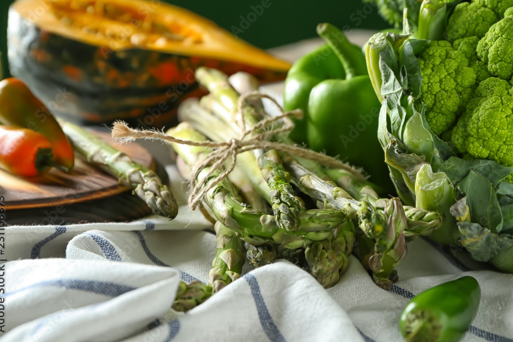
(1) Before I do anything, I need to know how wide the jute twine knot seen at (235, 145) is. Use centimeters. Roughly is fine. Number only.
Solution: 4
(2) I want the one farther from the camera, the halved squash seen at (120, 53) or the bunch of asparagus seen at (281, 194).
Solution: halved squash
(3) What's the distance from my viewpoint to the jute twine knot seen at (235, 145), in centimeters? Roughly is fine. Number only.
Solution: 40
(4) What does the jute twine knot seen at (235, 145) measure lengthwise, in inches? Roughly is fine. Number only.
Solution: 5
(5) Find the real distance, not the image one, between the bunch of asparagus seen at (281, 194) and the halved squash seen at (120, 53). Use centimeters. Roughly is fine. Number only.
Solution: 22
